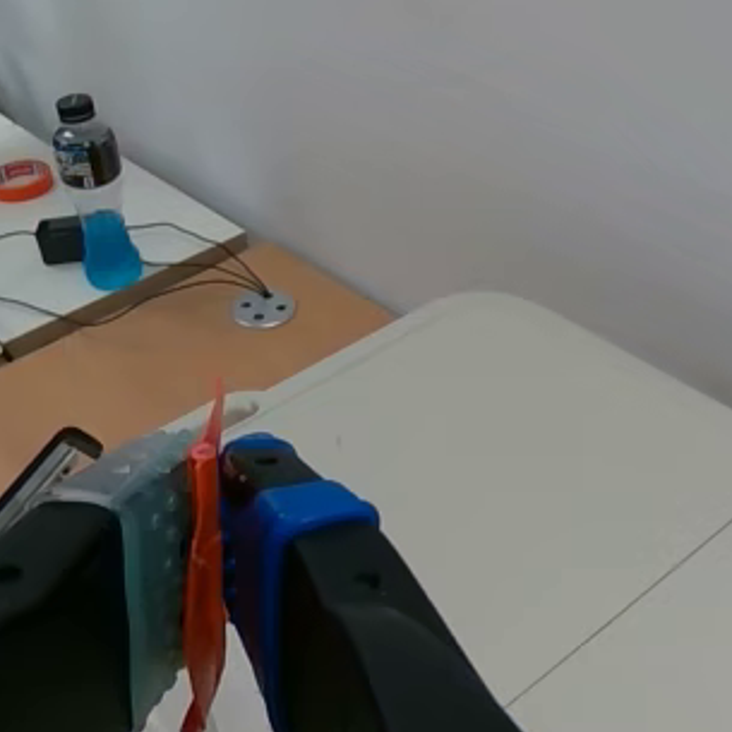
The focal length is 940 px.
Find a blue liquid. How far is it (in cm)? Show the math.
Position in the image: (114, 262)
Endpoints: (109, 211), (114, 288)
Span in pixels = sqrt((114 - 109)^2 + (288 - 211)^2) = 77 px
Real span: about 9.0 cm
Depth = focal length * real span / span in pixels = 940 * 9.0 / 77 = 109.9 cm
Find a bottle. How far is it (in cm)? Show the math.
Position in the image: (87, 152)
Endpoints: (75, 94), (115, 289)
Span in pixels = sqrt((115 - 75)^2 + (289 - 94)^2) = 199 px
Real span: about 23.1 cm
Depth = focal length * real span / span in pixels = 940 * 23.1 / 199 = 109.1 cm
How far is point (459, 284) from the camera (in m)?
0.948
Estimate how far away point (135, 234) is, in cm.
122.0
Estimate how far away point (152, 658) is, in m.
0.114
